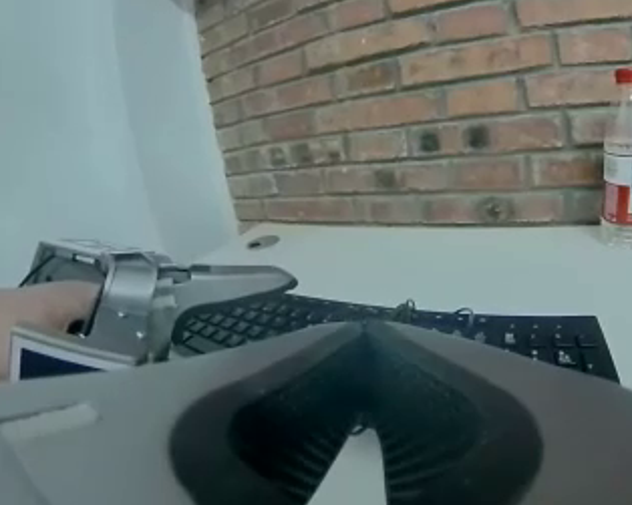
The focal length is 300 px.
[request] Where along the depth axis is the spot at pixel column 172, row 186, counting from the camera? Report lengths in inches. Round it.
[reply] 28 inches.
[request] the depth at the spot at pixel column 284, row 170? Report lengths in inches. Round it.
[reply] 27 inches.
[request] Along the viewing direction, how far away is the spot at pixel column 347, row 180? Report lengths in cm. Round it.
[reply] 61 centimeters.
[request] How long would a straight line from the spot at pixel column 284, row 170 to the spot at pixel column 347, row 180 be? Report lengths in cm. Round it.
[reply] 16 centimeters.
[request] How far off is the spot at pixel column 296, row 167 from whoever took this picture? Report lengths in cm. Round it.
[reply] 67 centimeters.
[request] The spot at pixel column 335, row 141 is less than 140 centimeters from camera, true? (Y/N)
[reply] Y.
